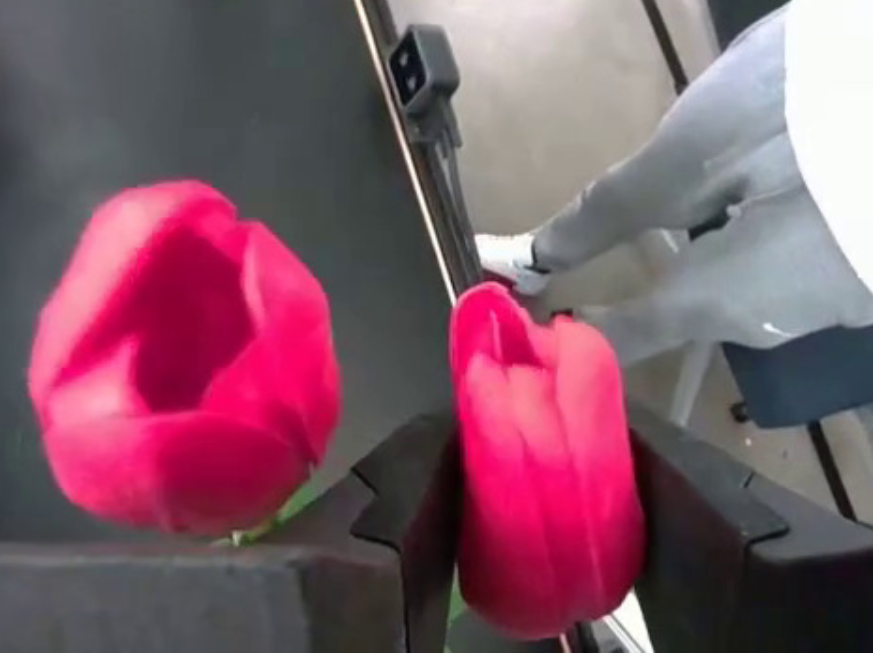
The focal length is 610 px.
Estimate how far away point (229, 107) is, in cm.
38.9
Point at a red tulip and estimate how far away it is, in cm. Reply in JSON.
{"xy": [184, 387], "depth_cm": 6.7}
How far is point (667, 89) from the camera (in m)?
2.123
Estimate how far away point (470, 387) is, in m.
0.089
